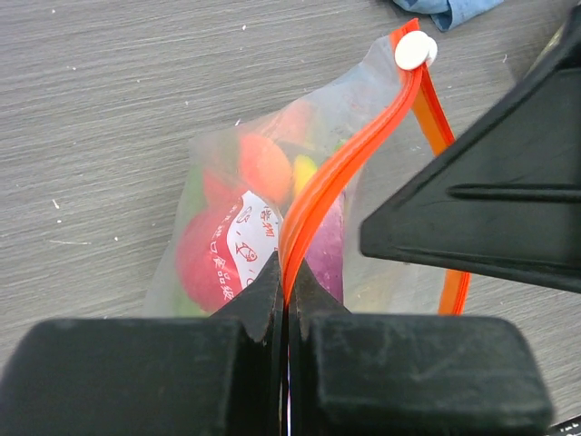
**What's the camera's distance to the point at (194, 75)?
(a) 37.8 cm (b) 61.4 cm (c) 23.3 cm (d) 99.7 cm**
(a) 37.8 cm

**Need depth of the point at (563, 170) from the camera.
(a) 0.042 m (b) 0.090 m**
(b) 0.090 m

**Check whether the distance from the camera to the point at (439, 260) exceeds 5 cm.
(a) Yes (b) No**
(a) Yes

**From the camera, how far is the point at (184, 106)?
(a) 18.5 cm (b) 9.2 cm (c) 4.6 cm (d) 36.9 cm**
(d) 36.9 cm

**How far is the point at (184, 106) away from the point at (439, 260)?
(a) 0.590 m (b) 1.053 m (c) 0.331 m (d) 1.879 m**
(c) 0.331 m

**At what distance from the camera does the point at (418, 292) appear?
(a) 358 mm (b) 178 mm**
(a) 358 mm

